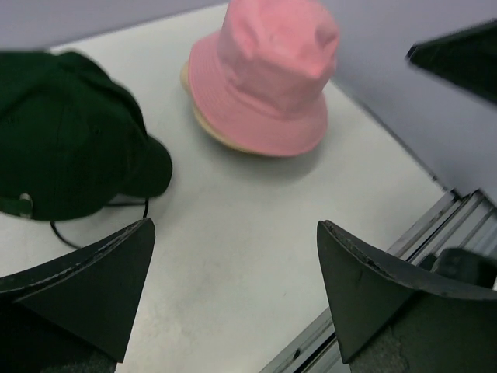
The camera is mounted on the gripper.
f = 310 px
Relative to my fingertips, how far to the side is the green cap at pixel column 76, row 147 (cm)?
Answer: left: 14.7 cm
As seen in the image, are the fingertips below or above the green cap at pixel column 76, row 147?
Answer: below
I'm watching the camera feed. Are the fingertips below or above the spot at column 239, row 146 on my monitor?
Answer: below
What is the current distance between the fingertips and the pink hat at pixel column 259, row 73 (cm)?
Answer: 29.2 cm
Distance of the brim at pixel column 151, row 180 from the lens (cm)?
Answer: 41.5 cm
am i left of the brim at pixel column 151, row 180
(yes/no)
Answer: no
